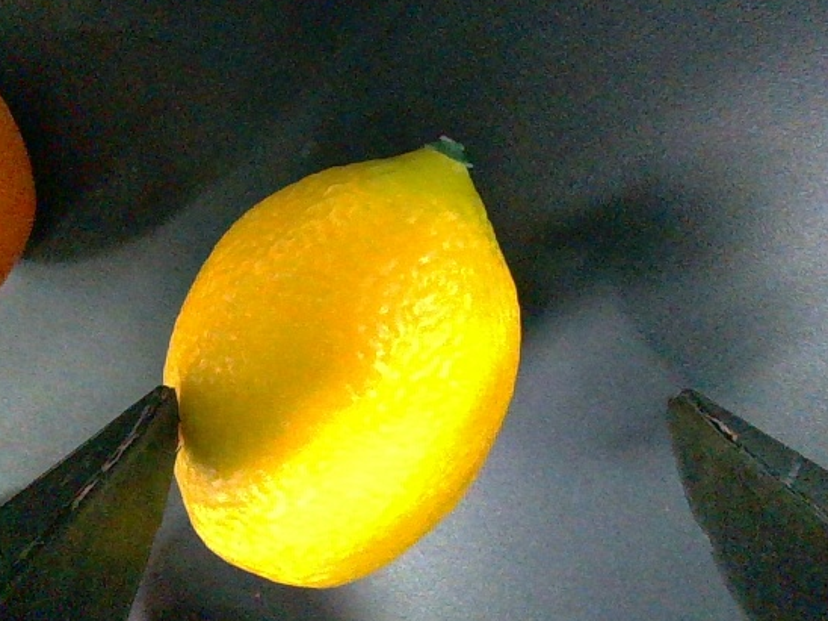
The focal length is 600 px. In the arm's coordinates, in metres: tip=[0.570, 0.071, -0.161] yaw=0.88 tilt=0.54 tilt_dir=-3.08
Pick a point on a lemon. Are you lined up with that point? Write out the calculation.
Lemon: at (348, 360)
Going straight down, the gripper lands at: (417, 412)
Offset right in the picture: about -0.006 m
Offset up in the picture: about 0.012 m
Picture right, in the arm's axes = (cos(yaw), sin(yaw)) = (cos(0.88), sin(0.88)) = (0.637, 0.771)
Picture up, in the arm's axes = (-sin(yaw), cos(yaw)) = (-0.771, 0.637)
Move = offset right * picture right + offset up * picture up = -0.006 * (0.637, 0.771) + 0.012 * (-0.771, 0.637) = (-0.013, 0.003) m
Goal = tip + move = (0.570, 0.071) + (-0.013, 0.003) = (0.557, 0.074) m
Distance to move = sqrt((-0.013)^2 + 0.003^2) = 0.013 m
Lined up (within 0.02 m)? 0.013 < 0.02, so yes
